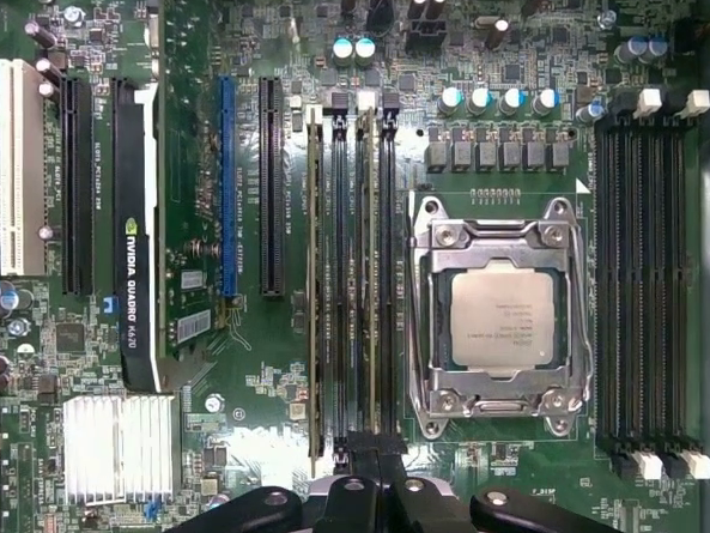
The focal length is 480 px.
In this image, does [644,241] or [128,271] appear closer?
[128,271]

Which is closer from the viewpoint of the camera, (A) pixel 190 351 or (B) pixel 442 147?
(A) pixel 190 351

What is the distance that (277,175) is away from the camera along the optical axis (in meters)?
0.20

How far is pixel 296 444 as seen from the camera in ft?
0.66

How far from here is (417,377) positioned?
7.91 inches

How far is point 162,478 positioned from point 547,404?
0.16 meters

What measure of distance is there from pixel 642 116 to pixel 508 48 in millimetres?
62

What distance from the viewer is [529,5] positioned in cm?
20.1

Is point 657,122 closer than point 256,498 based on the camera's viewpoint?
No

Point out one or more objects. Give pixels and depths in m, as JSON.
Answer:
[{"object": "processor socket", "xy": [502, 318], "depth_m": 0.198}, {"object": "graphics card", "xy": [137, 217], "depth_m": 0.131}, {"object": "finned heatsink", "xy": [119, 448], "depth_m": 0.188}]

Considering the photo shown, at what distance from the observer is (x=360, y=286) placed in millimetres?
201

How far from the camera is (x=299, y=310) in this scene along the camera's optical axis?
0.20 metres

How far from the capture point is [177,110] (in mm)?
140

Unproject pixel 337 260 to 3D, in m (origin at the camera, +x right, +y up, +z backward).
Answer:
(-0.008, 0.002, -0.200)

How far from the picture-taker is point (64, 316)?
0.20 m

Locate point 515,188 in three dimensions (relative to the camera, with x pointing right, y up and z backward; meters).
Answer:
(0.069, 0.033, -0.206)

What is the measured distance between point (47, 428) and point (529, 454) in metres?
0.21

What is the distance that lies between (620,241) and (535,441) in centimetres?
9.4
